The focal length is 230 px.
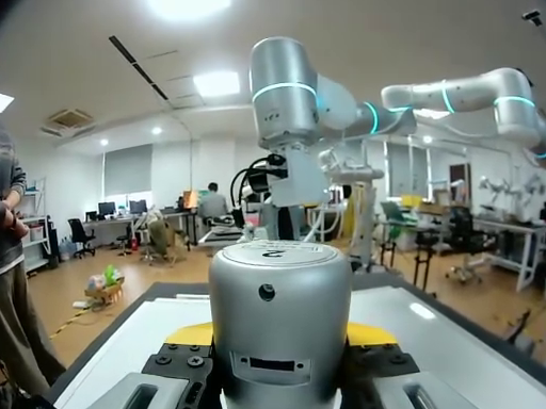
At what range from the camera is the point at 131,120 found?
3.508 metres

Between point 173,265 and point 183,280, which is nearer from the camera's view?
point 183,280

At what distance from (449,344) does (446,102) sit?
56.8 cm

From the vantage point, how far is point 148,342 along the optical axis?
267mm

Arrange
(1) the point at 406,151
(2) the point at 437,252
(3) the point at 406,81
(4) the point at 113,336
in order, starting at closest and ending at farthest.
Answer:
(4) the point at 113,336, (3) the point at 406,81, (2) the point at 437,252, (1) the point at 406,151

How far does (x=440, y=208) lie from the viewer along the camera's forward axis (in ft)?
10.164

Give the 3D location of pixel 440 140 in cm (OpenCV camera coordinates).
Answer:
(374.7, -158.8, 394.1)

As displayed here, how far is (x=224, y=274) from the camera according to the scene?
2.68 inches

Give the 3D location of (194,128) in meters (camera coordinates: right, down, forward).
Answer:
(-1.632, -1.613, 4.339)

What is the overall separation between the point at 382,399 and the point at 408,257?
3.883m

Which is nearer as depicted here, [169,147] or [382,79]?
[382,79]

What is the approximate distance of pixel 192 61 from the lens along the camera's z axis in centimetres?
215.4

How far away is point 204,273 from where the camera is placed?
9.529ft

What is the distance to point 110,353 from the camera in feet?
0.708

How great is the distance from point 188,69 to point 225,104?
1.259m

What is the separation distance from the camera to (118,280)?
1986 millimetres

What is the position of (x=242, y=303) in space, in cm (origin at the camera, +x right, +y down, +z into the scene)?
(-0.9, 3.0, 6.3)

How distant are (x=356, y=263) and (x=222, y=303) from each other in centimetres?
223.0

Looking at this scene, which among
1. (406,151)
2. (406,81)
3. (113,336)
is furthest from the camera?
(406,151)

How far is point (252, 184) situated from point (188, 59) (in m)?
2.610

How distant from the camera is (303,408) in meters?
0.056

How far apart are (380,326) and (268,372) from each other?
33.7cm

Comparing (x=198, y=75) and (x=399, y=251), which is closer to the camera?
(x=198, y=75)
